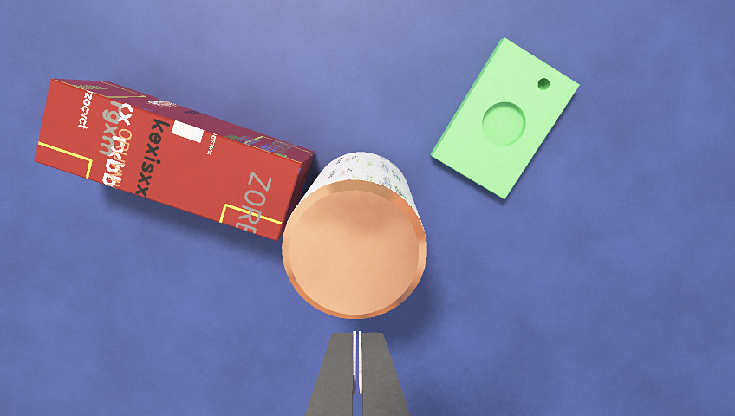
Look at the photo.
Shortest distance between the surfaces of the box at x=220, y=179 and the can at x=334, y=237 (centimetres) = 0.7
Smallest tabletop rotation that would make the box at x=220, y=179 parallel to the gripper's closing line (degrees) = 19
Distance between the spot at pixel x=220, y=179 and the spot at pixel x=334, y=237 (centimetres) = 9.1
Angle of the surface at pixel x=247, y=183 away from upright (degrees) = 90
